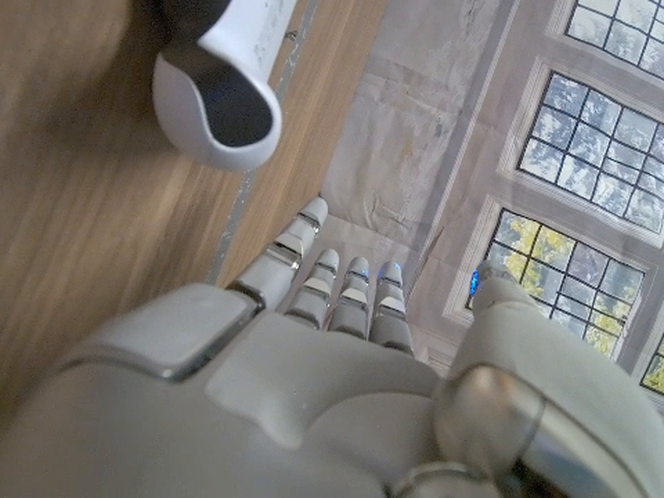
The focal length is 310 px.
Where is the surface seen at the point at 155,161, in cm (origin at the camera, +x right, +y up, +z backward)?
(-8.5, 4.0, -16.5)

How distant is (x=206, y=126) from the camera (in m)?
0.088

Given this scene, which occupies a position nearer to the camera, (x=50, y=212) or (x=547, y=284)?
(x=50, y=212)

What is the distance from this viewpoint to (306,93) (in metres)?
0.321

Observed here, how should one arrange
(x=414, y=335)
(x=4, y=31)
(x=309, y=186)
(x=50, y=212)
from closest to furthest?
(x=4, y=31) < (x=50, y=212) < (x=309, y=186) < (x=414, y=335)

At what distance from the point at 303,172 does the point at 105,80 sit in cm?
27.7

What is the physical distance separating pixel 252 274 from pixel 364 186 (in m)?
0.424

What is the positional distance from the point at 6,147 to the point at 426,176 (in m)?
0.472

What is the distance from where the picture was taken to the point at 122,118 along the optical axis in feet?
0.459

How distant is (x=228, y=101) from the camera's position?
0.285ft

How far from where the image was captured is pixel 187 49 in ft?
0.324

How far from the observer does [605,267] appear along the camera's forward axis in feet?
1.509

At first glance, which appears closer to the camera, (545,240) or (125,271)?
(125,271)

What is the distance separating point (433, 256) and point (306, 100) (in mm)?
291

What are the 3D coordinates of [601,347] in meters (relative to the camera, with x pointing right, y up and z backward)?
(0.454, -0.154, -0.461)

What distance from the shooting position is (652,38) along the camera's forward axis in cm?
47.2

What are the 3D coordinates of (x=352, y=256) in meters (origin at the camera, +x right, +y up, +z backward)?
(0.035, -0.012, -0.503)

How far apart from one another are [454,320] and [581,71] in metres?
0.441

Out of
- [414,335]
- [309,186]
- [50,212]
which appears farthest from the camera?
[414,335]

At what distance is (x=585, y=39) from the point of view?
18.86 inches

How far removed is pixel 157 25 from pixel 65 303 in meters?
0.114

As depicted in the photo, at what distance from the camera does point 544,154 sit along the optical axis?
0.473m
